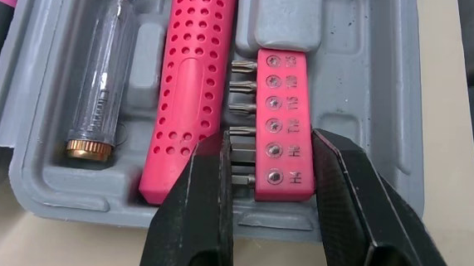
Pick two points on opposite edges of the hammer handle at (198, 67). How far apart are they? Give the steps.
Physical size ~ 2.1 cm
Opposite edges: (163, 61), (226, 72)
Size in the image = sqrt((226 - 163)**2 + (72 - 61)**2) = 64 px
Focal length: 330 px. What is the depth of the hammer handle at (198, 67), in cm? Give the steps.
Distance from the camera = focal length * physical size / size in the image = 330 * 2.1 / 64 = 10.8 cm
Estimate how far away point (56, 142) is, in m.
0.10
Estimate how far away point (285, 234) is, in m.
0.09
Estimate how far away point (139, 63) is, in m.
0.11
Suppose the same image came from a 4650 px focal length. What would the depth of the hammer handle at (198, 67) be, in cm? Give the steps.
Distance from the camera = focal length * physical size / size in the image = 4650 * 2.1 / 64 = 152.6 cm
